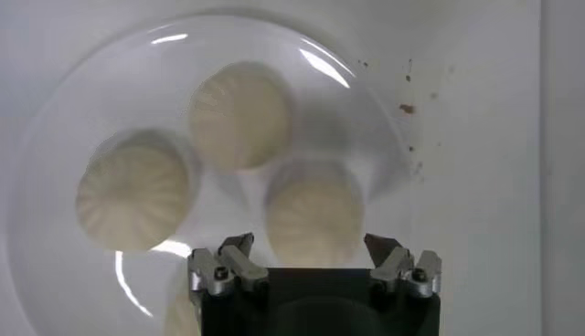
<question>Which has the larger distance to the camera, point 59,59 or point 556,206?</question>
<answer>Point 556,206.</answer>
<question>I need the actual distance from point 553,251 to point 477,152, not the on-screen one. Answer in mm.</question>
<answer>136mm.</answer>
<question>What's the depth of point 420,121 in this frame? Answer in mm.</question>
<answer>297mm.</answer>
